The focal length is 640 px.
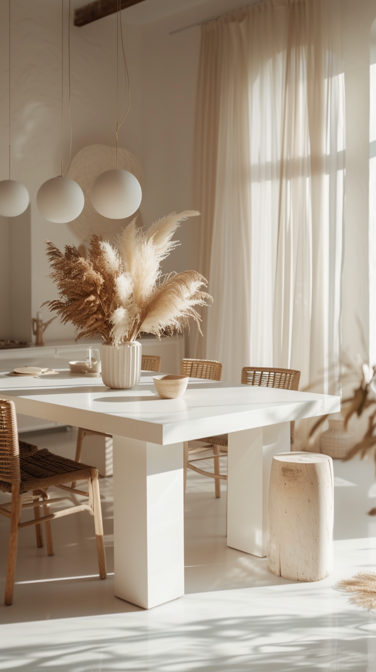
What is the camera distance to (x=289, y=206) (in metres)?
5.02

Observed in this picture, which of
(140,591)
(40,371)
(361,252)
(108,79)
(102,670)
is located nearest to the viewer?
(102,670)

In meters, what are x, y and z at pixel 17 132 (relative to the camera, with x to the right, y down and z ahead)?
(-1.47, -1.76, 5.58)

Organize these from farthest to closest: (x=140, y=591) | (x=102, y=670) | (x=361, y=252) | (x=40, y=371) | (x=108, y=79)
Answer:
(x=108, y=79)
(x=361, y=252)
(x=40, y=371)
(x=140, y=591)
(x=102, y=670)

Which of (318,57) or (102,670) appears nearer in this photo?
(102,670)

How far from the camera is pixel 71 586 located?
8.79 ft

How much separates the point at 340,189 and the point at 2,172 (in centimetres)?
284

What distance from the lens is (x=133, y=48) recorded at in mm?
6379

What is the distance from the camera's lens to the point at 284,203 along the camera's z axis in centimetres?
502

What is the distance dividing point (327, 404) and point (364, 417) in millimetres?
2523

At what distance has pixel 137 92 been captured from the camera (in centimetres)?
643

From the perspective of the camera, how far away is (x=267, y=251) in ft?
17.3

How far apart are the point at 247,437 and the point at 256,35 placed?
3.60 meters

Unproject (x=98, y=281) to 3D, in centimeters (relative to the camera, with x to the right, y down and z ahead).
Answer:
(-41, -25, 294)

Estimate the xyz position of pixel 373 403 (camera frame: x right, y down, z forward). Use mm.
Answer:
(218, 79, 755)

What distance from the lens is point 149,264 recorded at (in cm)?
296

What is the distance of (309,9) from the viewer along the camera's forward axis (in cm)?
478

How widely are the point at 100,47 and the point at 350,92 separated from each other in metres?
2.70

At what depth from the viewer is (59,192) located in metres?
3.22

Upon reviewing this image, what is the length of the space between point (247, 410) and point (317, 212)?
275cm

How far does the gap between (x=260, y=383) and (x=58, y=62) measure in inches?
151

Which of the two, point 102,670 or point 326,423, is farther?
point 326,423
